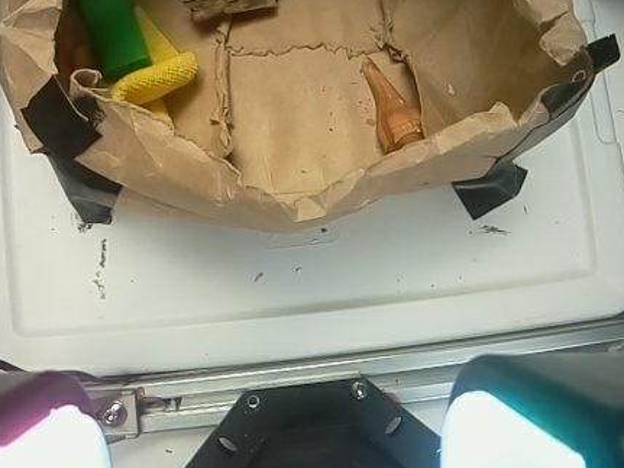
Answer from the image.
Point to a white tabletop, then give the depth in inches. 294,286, 11.4 inches
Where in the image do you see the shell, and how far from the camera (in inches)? 394,109, 11.2 inches
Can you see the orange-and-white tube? nope
